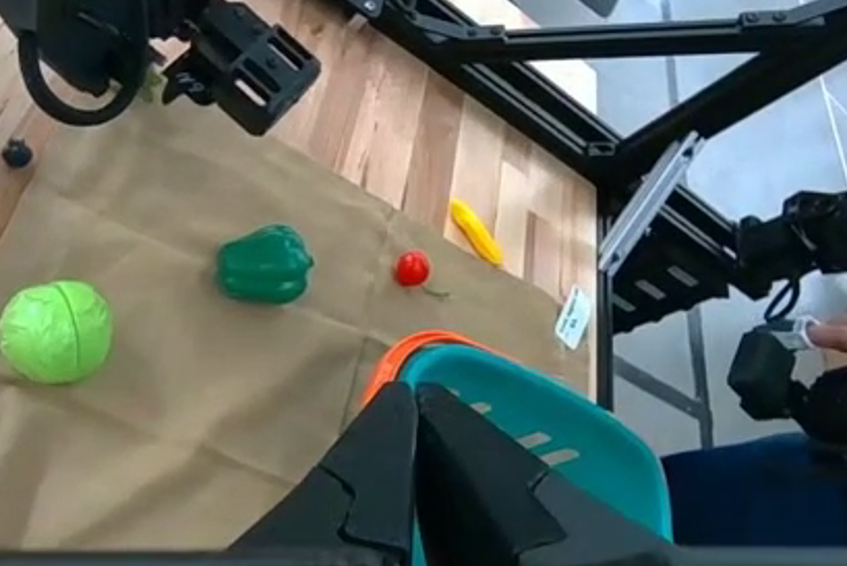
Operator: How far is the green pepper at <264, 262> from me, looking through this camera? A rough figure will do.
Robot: 39 centimeters
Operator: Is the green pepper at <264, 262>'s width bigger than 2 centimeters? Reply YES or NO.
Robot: YES
